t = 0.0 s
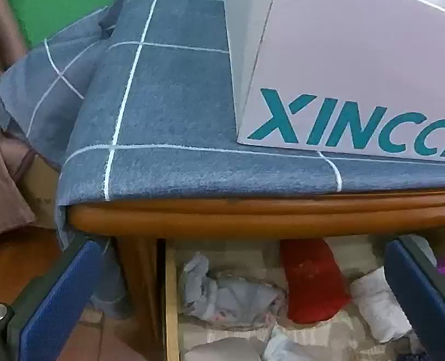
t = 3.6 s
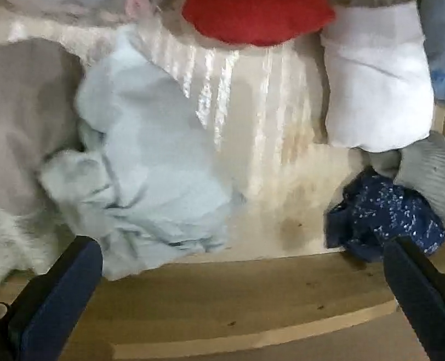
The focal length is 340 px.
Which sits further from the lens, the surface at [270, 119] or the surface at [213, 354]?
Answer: the surface at [270, 119]
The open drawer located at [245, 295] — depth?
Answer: 172 millimetres
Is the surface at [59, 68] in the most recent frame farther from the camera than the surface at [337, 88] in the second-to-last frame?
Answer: nope
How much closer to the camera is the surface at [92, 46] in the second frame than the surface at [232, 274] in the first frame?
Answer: 239 millimetres
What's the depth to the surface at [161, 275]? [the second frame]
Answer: 181 millimetres
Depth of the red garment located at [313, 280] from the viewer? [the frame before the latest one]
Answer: 343 millimetres
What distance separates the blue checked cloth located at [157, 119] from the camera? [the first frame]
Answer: 206 millimetres
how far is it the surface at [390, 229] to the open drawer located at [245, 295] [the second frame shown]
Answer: 94 millimetres
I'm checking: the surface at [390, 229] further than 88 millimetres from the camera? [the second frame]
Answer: yep
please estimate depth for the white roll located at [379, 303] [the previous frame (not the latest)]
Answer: 341 millimetres
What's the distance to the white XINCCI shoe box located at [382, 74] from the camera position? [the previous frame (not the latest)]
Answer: 165 millimetres
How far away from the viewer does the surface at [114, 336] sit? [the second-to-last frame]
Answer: 542 millimetres
